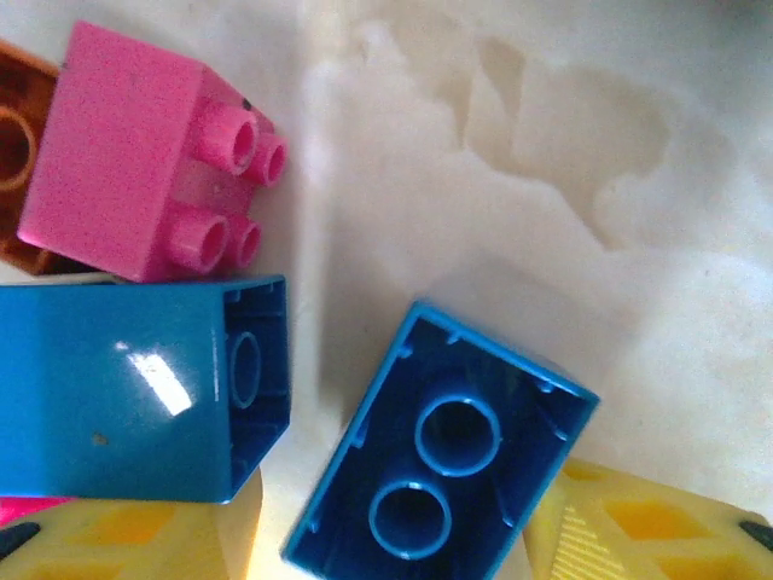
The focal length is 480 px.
Does a tool sliding straight from the blue lego at 465,428 to the pink brick at 157,154 move toward the image's left edge?
Yes.
If this photo is mirrored horizontally, which side of the blue lego at 465,428 will the pink brick at 157,154 be on, right or left?
Right.
